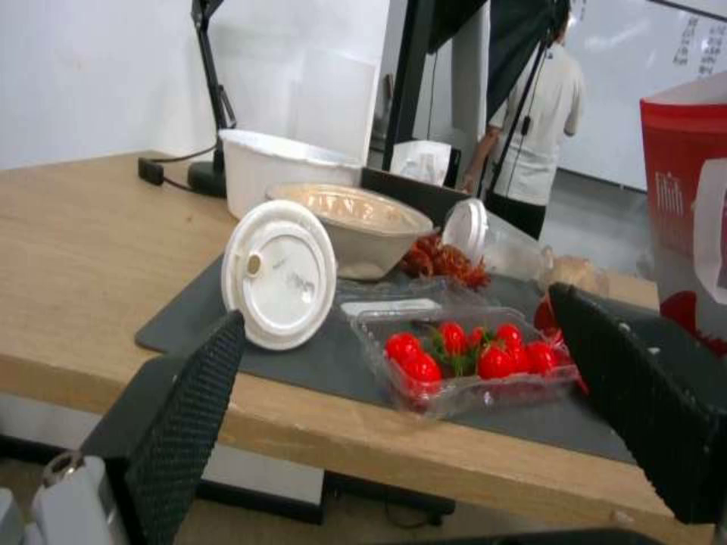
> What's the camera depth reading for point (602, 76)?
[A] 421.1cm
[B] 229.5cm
[B]
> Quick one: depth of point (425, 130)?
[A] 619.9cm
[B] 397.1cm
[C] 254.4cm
[C]
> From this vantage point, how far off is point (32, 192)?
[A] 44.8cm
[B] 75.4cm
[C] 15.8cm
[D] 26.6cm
[A]
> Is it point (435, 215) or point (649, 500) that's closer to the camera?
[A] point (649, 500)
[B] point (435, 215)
[A]
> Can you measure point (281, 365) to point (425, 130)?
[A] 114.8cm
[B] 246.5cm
[B]
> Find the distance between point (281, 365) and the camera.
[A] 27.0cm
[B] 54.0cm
[A]
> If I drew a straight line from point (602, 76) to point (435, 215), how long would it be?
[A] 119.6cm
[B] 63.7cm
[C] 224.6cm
[C]
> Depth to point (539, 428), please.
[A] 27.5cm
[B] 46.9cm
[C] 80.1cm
[A]
